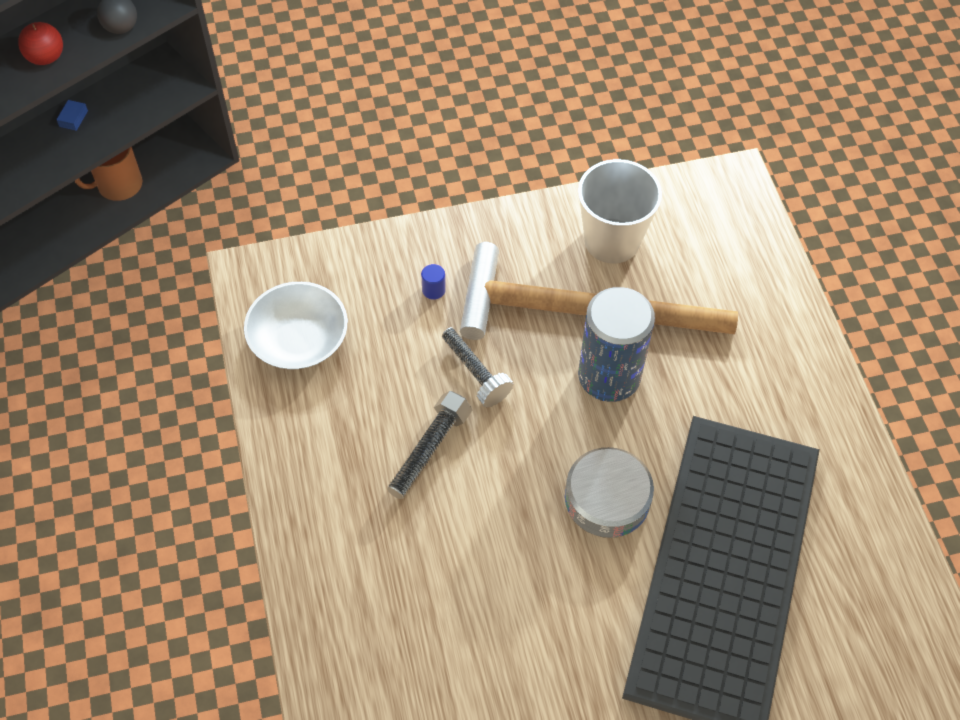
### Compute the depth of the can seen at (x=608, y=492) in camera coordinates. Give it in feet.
4.0

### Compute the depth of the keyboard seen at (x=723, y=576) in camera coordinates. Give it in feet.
4.0

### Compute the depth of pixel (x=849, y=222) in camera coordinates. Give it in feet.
8.5

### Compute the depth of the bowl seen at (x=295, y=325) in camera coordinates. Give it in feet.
4.5

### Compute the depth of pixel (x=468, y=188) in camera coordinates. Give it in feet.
8.6

